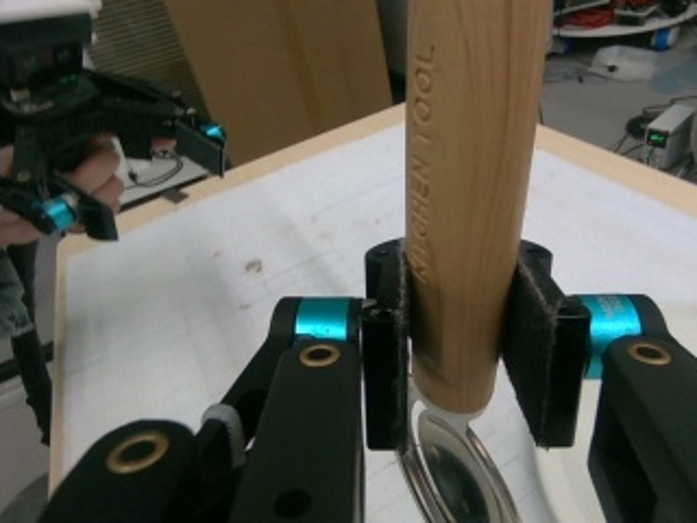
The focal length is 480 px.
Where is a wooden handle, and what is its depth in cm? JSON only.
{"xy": [478, 38], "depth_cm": 6.9}
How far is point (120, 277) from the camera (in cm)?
47.0
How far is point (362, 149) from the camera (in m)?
0.608
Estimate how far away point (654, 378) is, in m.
0.061
